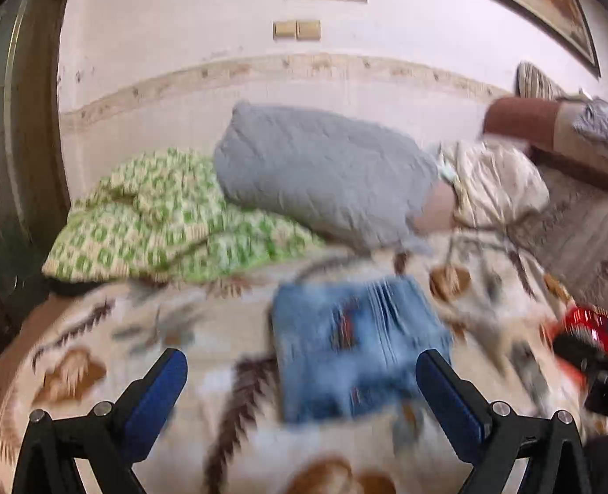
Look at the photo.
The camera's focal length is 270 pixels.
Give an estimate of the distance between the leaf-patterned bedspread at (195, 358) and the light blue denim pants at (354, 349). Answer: It comes to 21.2 centimetres.
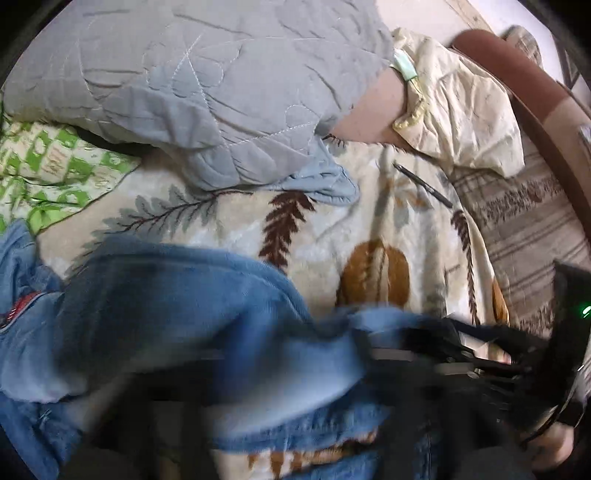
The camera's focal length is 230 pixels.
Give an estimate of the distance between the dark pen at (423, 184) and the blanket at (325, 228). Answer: It comes to 26.3 centimetres.
